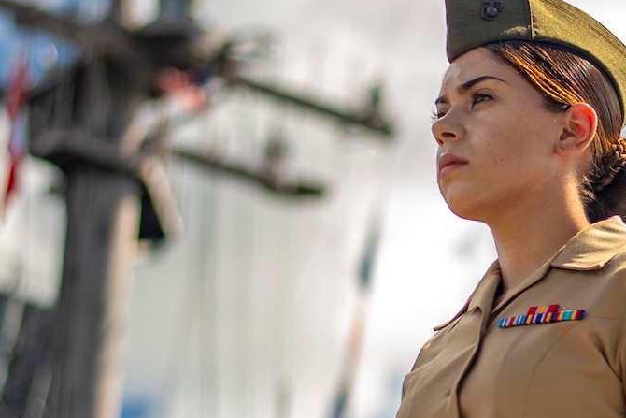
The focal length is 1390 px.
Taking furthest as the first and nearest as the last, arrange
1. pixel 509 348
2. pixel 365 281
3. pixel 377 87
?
pixel 377 87
pixel 365 281
pixel 509 348

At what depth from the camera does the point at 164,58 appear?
2366 cm

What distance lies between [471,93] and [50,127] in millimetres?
20890

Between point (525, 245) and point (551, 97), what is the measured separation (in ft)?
0.78

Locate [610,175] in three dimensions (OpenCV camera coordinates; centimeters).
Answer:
(49, -6, 228)

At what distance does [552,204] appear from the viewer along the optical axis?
219 cm

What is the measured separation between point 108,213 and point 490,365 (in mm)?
20547

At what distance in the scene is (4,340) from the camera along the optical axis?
21424 millimetres

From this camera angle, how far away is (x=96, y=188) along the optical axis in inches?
885

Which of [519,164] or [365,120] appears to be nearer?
[519,164]

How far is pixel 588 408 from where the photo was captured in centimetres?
188

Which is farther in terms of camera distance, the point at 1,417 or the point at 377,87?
the point at 377,87

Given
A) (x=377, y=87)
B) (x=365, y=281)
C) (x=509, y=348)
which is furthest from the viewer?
(x=377, y=87)

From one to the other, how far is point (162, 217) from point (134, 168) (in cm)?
148

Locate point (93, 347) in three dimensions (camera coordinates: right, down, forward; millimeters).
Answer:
(-3288, 2080, 21035)

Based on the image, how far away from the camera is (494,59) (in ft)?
7.27

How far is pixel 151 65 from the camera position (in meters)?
23.6

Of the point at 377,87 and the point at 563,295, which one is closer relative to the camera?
the point at 563,295

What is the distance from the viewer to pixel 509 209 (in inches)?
86.3

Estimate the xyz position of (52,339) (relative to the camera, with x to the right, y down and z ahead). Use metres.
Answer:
(-3.94, 1.98, 21.24)

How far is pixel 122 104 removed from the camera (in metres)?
23.6

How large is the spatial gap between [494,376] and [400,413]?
0.27m

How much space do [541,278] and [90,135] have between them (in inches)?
815
